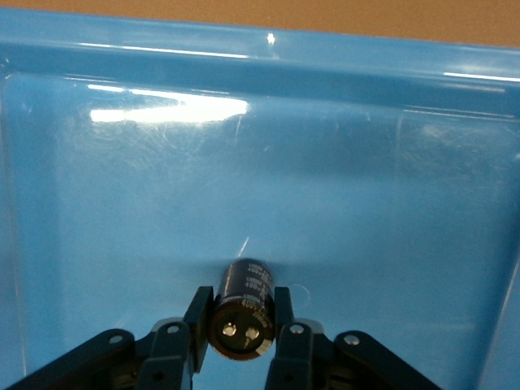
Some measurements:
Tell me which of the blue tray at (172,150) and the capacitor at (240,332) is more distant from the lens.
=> the blue tray
